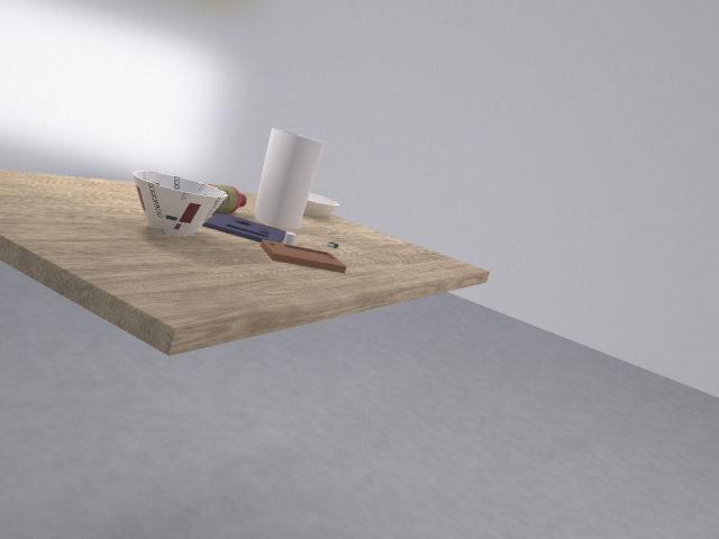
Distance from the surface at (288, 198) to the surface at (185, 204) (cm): 37
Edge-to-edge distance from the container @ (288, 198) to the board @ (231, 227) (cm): 6
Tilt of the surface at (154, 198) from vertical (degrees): 27
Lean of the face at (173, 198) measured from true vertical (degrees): 25
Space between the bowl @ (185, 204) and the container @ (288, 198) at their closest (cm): 24
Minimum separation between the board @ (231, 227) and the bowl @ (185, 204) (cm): 5
